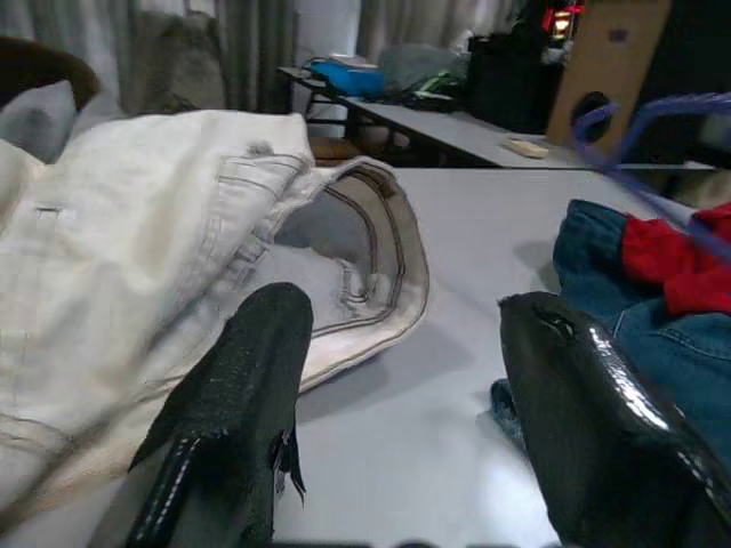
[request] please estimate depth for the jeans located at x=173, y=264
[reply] 0.182m
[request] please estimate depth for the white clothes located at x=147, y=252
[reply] 0.183m
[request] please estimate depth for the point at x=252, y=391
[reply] 0.064m
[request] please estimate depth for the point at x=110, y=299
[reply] 0.167m
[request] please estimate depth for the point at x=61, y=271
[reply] 0.164m
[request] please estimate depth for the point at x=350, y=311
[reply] 0.269m
